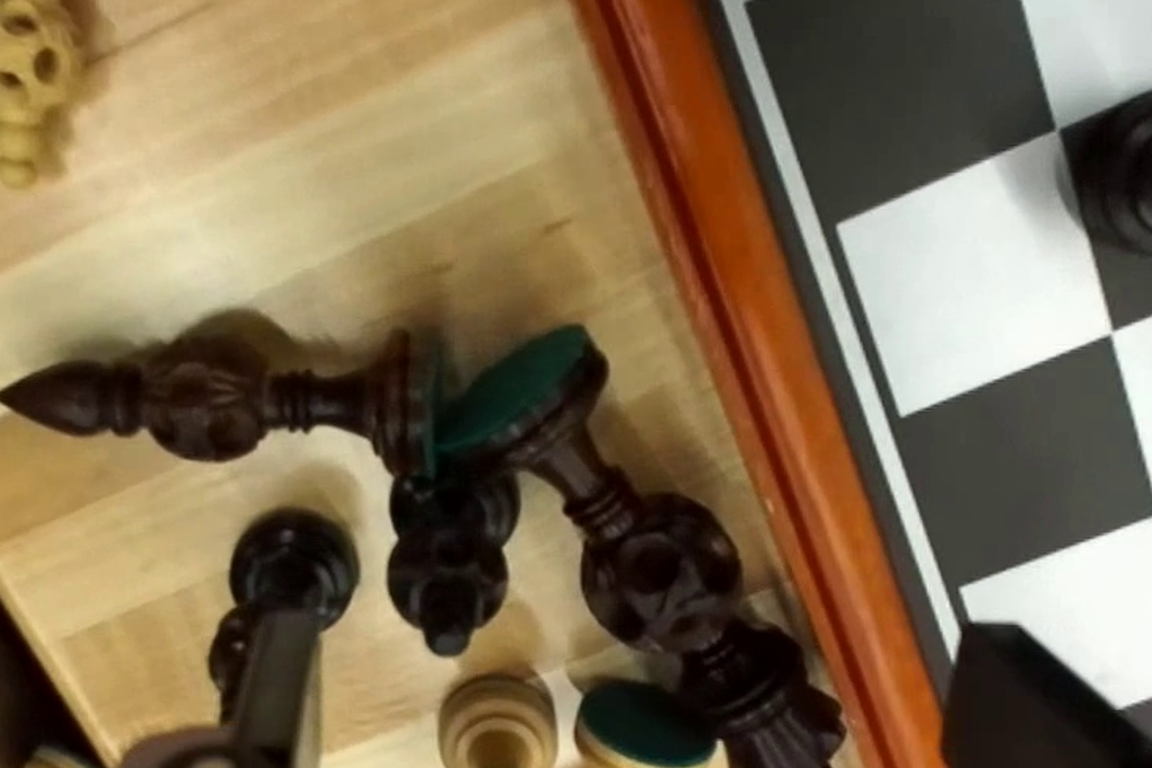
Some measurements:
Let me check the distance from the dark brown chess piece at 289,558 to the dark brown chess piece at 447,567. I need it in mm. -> 47
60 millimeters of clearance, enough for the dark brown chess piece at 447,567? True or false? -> true
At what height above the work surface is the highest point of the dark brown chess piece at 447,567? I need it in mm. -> 44
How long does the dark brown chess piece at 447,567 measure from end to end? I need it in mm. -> 35
